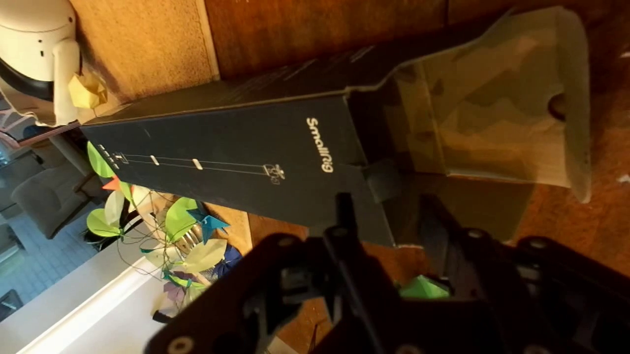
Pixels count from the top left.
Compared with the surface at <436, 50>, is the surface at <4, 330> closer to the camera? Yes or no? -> No
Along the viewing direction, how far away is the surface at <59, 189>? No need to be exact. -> 360 centimeters
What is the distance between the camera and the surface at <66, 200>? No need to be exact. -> 356 centimeters
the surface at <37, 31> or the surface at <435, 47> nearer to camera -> The surface at <435, 47>
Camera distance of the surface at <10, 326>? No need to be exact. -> 149 centimeters
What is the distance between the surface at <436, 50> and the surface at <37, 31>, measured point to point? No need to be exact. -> 45 centimeters
